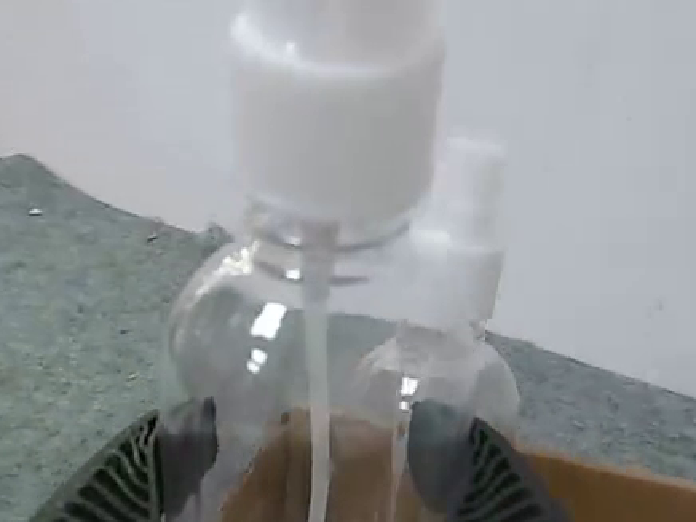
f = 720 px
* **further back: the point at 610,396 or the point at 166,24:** the point at 166,24
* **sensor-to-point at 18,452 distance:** 27.7 cm
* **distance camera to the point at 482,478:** 10.2 cm
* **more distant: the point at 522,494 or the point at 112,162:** the point at 112,162
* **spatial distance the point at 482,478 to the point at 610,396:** 27.4 cm
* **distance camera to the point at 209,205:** 49.3 cm
